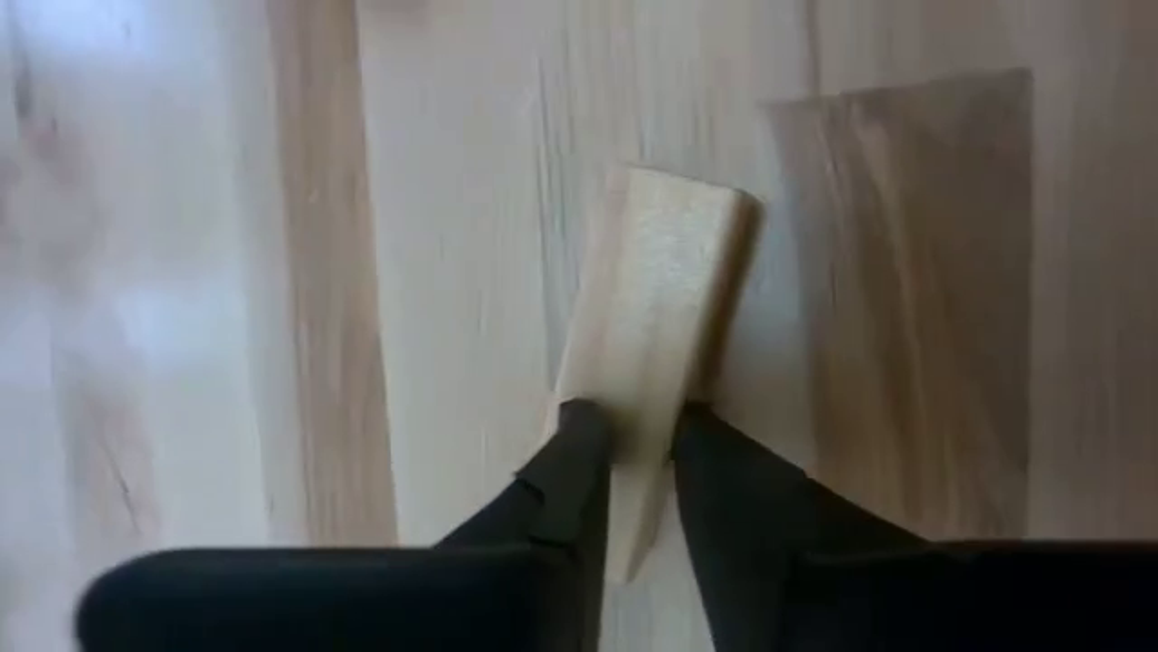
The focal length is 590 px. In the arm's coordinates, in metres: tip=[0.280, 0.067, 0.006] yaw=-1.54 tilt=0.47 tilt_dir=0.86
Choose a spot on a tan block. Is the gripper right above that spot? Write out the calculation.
Tan block: at (654, 345)
Where the gripper would land: (638, 434)
Offset right in the picture ≈ 0.006 m
Offset up in the picture ≈ 0.017 m
Picture right, in the arm's axes = (cos(yaw), sin(yaw)) = (cos(-1.54), sin(-1.54)) = (0.031, -1.000)
Picture up, in the arm's axes = (-sin(yaw), cos(yaw)) = (1.000, 0.031)
Move = offset right * picture right + offset up * picture up = 0.006 * (0.031, -1.000) + 0.017 * (1.000, 0.031) = (0.017, -0.005) m
New position = tip + move = (0.280, 0.067) + (0.017, -0.005) = (0.297, 0.062) m
Length of the move = sqrt(0.017^2 + (-0.005)^2) = 0.018 m
Lined up (within 0.02 m)? 0.018 < 0.02, so yes
